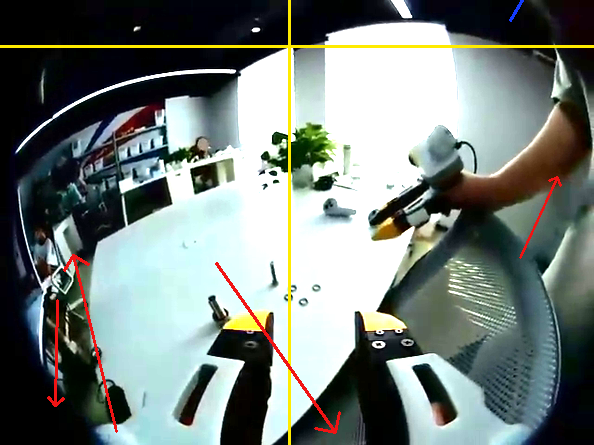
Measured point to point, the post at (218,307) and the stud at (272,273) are five inches apart.
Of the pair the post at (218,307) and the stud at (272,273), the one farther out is the stud.
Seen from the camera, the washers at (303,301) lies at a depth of fifteen inches.
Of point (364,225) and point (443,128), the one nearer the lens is point (443,128).
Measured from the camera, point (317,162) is thirty-eight inches away.
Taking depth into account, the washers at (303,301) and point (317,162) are thirty inches apart.
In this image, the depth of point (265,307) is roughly fourteen inches.
